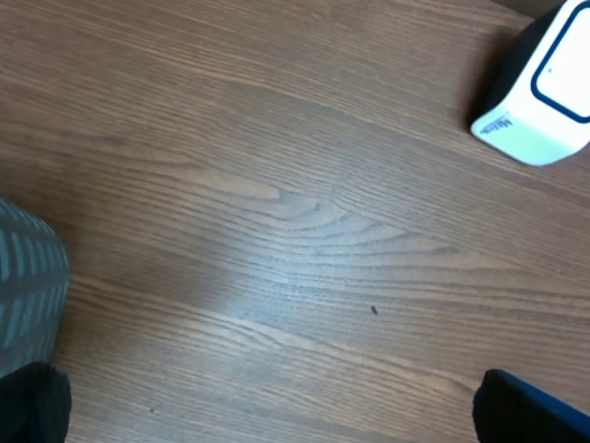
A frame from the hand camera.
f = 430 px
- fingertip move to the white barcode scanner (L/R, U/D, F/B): 26.1 centimeters right, 5.2 centimeters up, 31.8 centimeters forward
